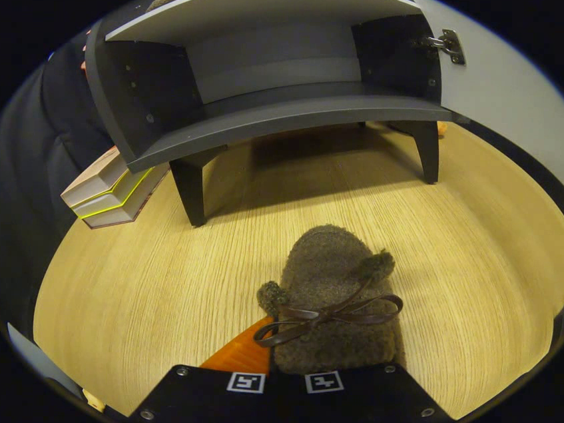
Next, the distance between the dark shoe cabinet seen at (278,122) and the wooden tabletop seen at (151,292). About 21.9 cm.
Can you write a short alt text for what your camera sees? A fuzzy brown item tied with a thin brown bow rests on a pale wooden surface in front of a dark, open cabinet on legs.
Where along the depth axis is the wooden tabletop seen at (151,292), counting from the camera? About 18.1 cm.
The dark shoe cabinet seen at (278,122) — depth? About 15.9 cm.
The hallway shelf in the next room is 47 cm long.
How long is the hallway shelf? 47 cm
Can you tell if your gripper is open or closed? No, I can't tell, because only a black part with two printed markers shows at the bottom edge and no separate jaws are clear.
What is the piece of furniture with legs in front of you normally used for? It is a cabinet, normally used for storing things inside.
